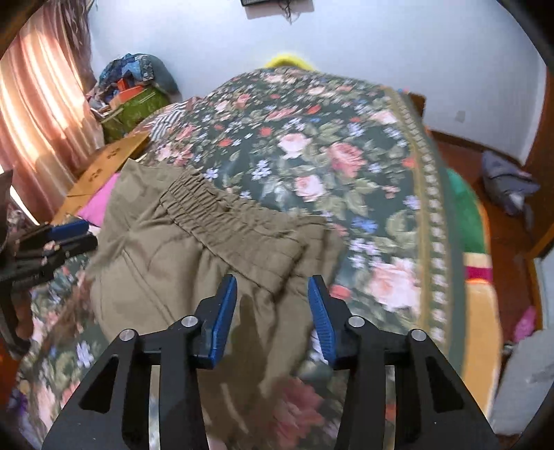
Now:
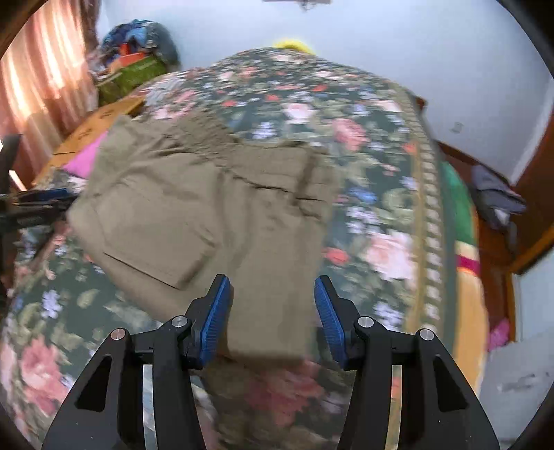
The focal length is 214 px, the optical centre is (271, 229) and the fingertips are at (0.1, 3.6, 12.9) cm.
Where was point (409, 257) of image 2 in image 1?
[413, 283]
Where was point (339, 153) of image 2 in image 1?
[337, 183]
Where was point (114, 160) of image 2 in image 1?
[126, 211]
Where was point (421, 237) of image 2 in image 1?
[426, 260]
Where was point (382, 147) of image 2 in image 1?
[380, 168]
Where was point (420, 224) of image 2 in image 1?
[424, 245]
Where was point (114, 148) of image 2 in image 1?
[123, 198]
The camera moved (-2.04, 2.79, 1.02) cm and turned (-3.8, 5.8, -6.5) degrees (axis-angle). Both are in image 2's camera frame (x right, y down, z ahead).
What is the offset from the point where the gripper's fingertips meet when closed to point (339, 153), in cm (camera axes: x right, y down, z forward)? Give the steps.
Match in image 1: (337, 183)
Lens distortion: too large to triangulate
Depth by eye: about 23.4 cm
Right of the camera: about 8.2 cm
Down from the camera: about -9.1 cm
From the fingertips = (right, down, depth) - fingertips = (8.2, -9.1, 23.4) - (0.1, 3.6, 12.9) = (8.1, -12.7, 10.5) cm
Between the fingers? no
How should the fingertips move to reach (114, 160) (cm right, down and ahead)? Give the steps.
Match in image 1: (126, 211)
Lens distortion: too large to triangulate
Depth by eye: about 20.1 cm
Right of the camera: about -19.2 cm
Down from the camera: about -8.4 cm
From the fingertips = (right, down, depth) - fingertips = (-19.2, -8.4, 20.1) - (0.1, 3.6, 12.9) = (-19.3, -12.0, 7.2) cm
Between the fingers? no
